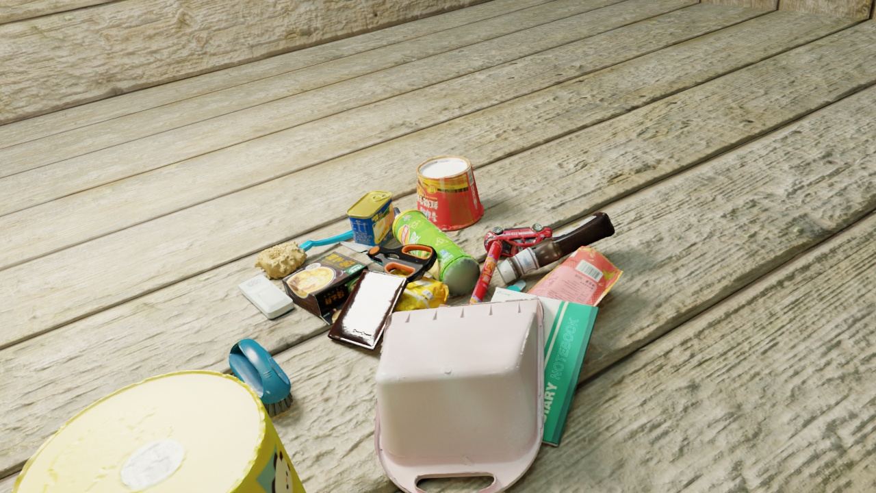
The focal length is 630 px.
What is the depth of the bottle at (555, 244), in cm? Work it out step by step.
Edges: (499, 272), (610, 221)
Physical size across the view ≈ 20.0 cm
Size in pixels = √((610 - 499)² + (272 - 221)²) = 122 px
Distance = focal length · physical size / size in pixels = 630 · 20.0 / 122 = 103.3 cm
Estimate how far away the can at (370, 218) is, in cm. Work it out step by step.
Edges: (370, 191), (370, 246)
Physical size across the view ≈ 10.3 cm
Size in pixels = 246 - 191 = 55 px
Distance = focal length · physical size / size in pixels = 630 · 10.3 / 55 = 118.0 cm
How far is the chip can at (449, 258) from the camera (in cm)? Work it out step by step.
Edges: (399, 213), (473, 289)
Physical size across the view ≈ 18.2 cm
Size in pixels = √((473 - 399)² + (289 - 213)²) = 106 px
Distance = focal length · physical size / size in pixels = 630 · 18.2 / 106 = 108.2 cm
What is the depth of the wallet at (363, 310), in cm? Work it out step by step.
Edges: (386, 273), (351, 344)
Physical size across the view ≈ 12.1 cm
Size in pixels = √((386 - 351)² + (344 - 273)²) = 79 px
Distance = focal length · physical size / size in pixels = 630 · 12.1 / 79 = 96.5 cm
